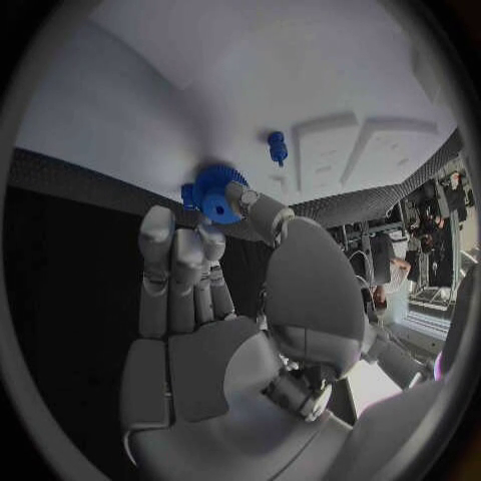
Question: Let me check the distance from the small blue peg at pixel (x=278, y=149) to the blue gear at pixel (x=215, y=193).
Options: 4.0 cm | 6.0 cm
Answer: 6.0 cm

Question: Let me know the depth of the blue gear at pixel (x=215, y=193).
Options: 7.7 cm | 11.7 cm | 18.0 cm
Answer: 11.7 cm

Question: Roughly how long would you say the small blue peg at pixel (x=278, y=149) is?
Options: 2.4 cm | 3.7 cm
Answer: 2.4 cm

